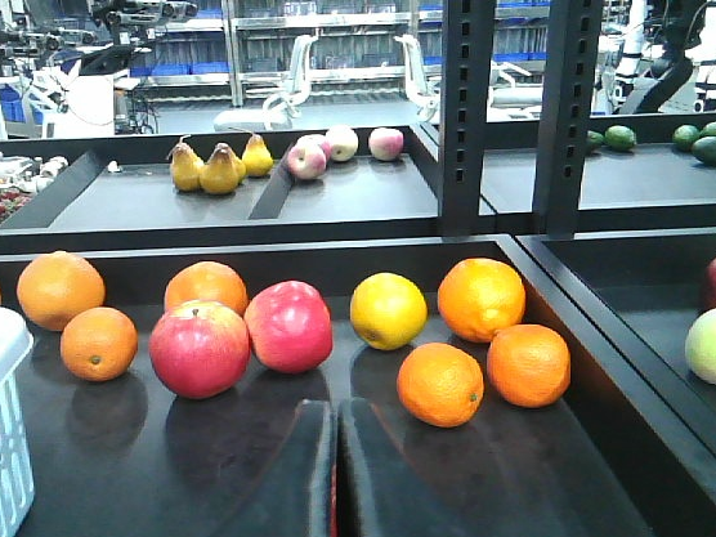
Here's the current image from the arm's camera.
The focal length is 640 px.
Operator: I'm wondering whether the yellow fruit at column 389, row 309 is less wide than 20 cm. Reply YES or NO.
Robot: YES
